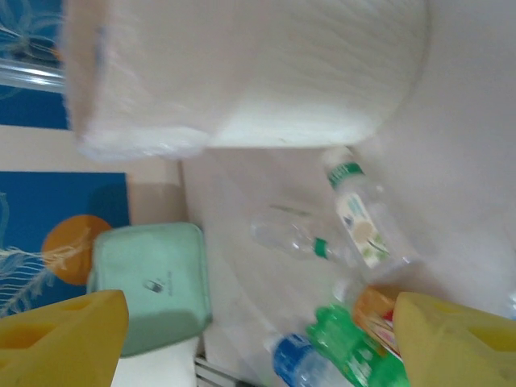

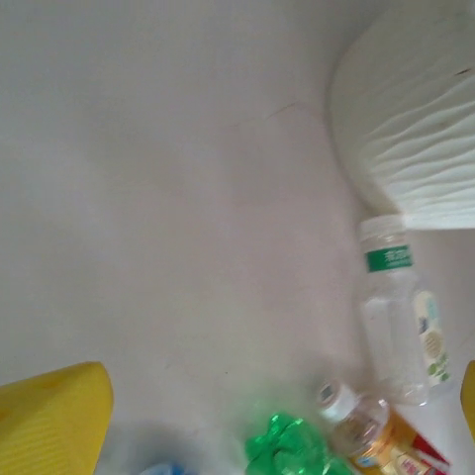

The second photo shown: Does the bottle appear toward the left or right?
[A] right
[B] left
A
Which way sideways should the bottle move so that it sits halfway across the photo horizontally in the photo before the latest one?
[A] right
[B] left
B
